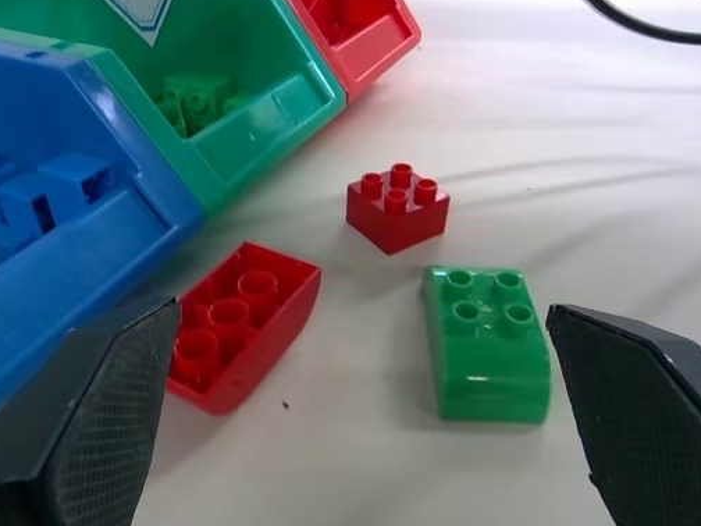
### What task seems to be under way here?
Sorting toy bricks into bins by colour

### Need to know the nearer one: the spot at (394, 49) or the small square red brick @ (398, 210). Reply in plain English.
Between the spot at (394, 49) and the small square red brick @ (398, 210), the one that comes first in depth is the small square red brick @ (398, 210).

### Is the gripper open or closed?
The gripper is open.

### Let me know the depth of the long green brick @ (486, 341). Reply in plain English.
The depth at the long green brick @ (486, 341) is 163 mm.

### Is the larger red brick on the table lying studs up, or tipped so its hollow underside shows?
Tipped, with its hollow underside showing

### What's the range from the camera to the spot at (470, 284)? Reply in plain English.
Measured from the camera, the spot at (470, 284) is 177 mm away.

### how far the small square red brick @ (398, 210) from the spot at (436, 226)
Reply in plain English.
The direct distance between the small square red brick @ (398, 210) and the spot at (436, 226) works out to 22 mm.

